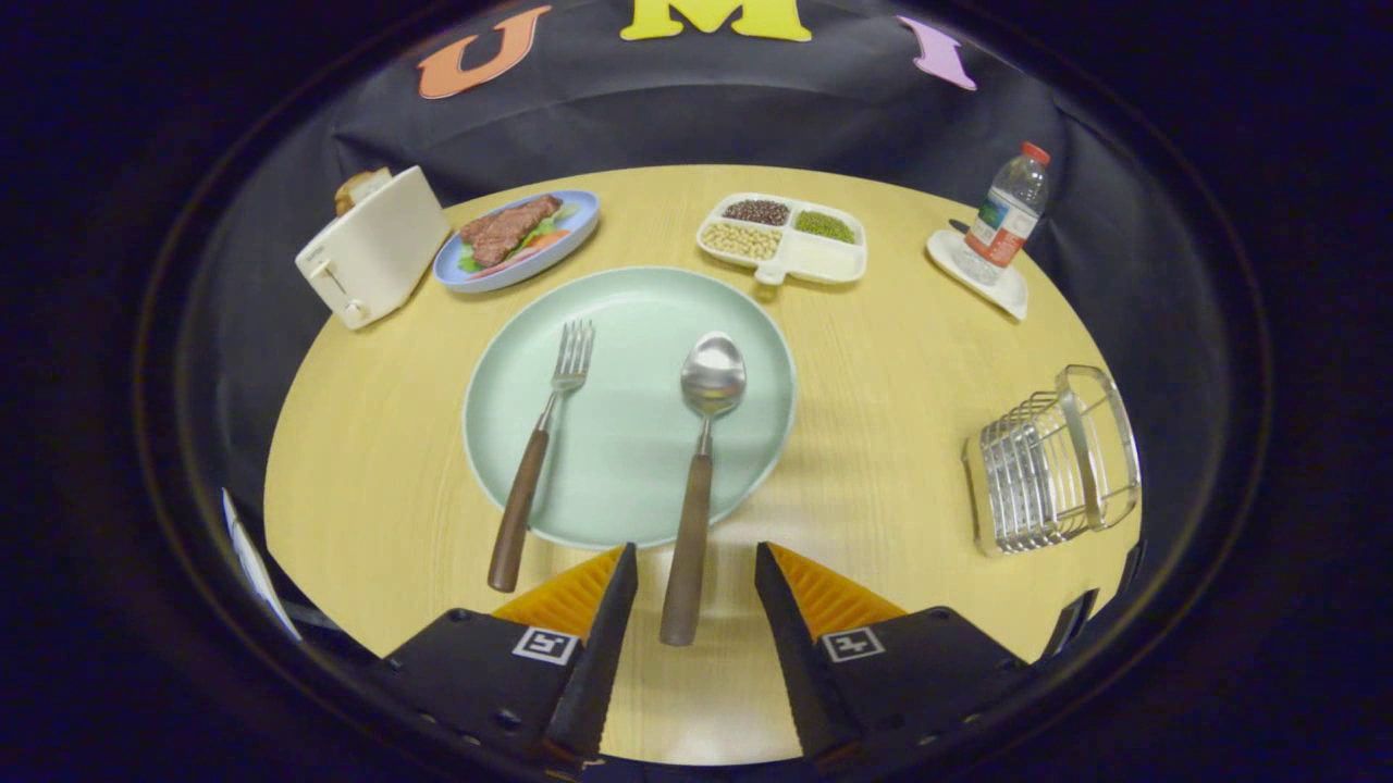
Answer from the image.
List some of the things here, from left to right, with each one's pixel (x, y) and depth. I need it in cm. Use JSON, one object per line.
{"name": "meat steak", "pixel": [493, 237], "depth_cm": 29.1}
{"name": "fork with wooden handle", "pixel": [571, 368], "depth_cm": 22.4}
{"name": "blue oval plate", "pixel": [579, 211], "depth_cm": 33.3}
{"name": "light green plate", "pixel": [615, 469], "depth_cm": 18.8}
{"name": "spoon with wooden handle", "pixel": [713, 377], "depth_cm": 20.7}
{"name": "white divided tray", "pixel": [802, 256], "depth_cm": 28.1}

